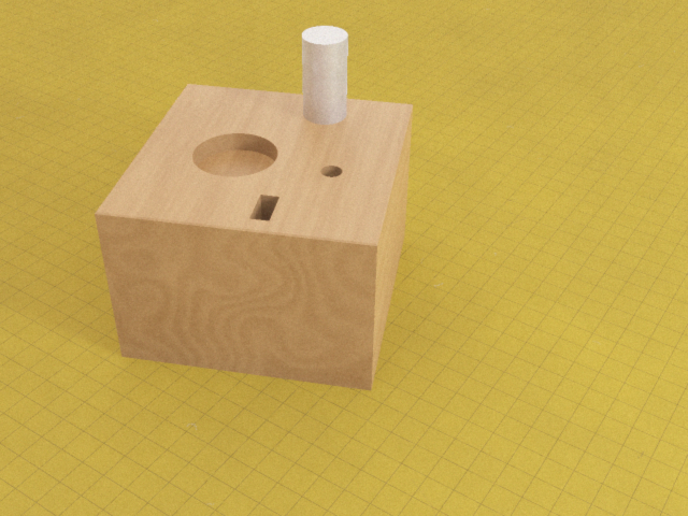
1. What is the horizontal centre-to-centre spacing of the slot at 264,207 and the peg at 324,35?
6 cm
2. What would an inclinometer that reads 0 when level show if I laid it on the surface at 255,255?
90°
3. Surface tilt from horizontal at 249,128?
1°
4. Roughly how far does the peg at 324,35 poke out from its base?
3 cm
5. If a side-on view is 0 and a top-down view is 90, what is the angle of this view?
37°
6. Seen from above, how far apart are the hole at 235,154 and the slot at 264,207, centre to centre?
3 cm
